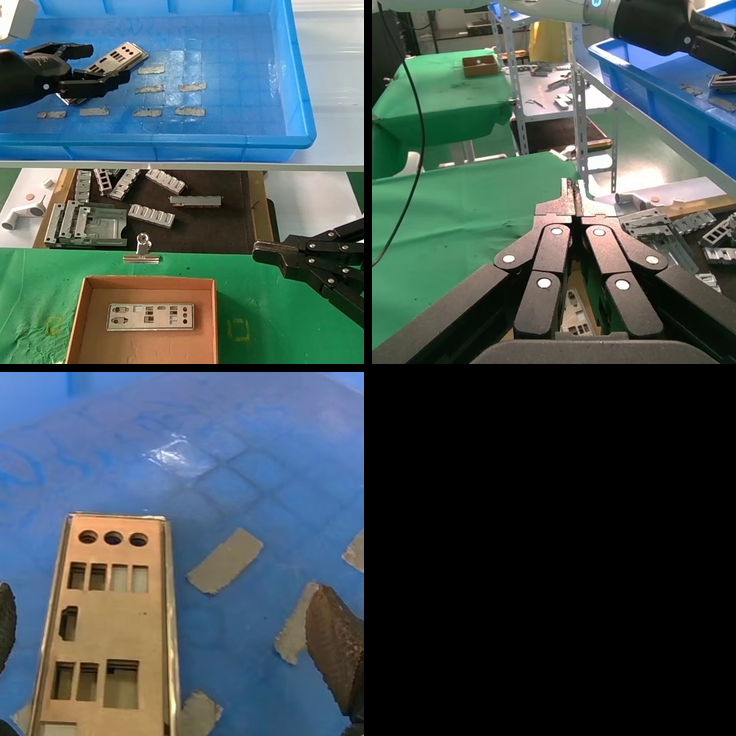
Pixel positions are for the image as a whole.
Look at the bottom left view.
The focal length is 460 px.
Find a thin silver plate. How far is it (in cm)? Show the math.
Position in the image: (110, 644)
Edges: (40, 652), (177, 645)
Size in the image = √((177 - 40)² + (652 - 645)²) = 137 px
Actual size ≈ 5.0 cm
Distance from the camera = focal length × actual size / size in the image = 460 × 5.0 / 137 = 16.8 cm
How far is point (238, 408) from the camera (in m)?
0.311
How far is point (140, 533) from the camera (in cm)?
21.0
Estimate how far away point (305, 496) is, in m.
0.255
